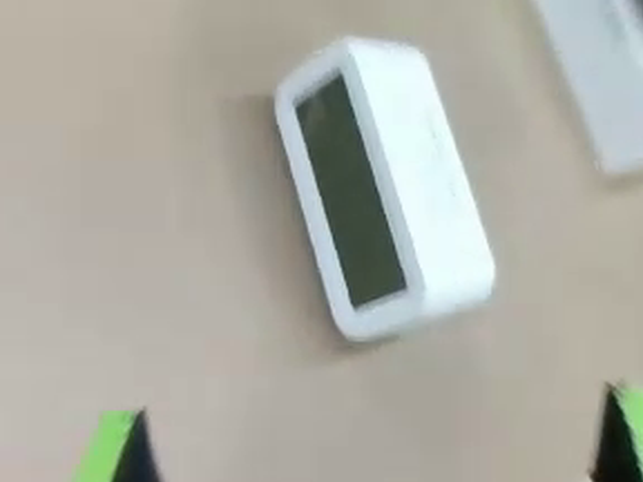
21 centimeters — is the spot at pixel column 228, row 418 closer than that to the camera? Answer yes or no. No
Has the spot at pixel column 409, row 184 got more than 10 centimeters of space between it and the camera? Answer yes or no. Yes
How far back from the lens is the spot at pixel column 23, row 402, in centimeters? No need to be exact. 30 centimeters
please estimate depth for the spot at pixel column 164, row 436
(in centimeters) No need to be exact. 33 centimeters
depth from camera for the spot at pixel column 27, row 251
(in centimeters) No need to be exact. 32 centimeters
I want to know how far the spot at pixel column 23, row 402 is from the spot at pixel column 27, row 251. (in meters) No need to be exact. 0.06 meters
